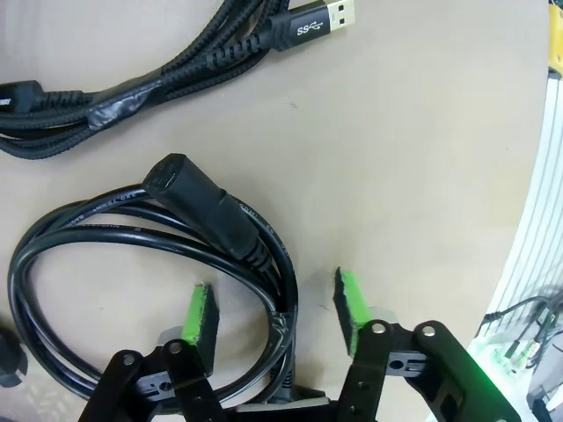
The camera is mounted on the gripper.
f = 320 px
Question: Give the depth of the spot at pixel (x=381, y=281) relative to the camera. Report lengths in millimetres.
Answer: 166

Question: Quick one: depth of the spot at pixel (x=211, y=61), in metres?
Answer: 0.097

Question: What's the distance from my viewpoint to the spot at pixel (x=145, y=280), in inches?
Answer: 5.7

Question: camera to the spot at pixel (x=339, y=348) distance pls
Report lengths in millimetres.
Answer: 182

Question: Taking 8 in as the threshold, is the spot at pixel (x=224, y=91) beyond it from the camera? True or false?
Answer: False.

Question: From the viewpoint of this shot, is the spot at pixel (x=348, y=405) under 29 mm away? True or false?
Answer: False.

